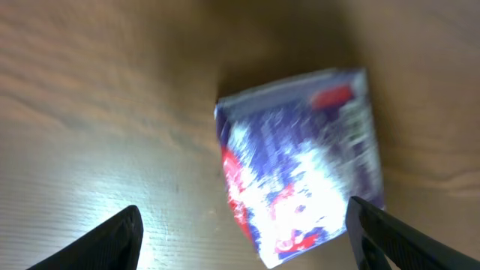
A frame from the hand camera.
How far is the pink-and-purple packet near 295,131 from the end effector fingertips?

100 mm

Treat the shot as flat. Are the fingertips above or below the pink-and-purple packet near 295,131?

below

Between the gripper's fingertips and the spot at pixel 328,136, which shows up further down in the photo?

the gripper's fingertips

